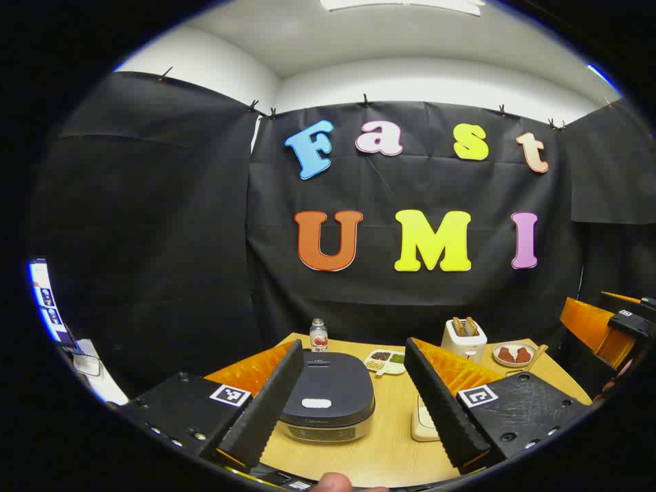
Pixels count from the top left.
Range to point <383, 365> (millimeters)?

595

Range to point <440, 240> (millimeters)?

818

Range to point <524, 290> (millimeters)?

643

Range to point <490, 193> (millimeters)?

733

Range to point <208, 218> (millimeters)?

830

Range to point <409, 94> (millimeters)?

870

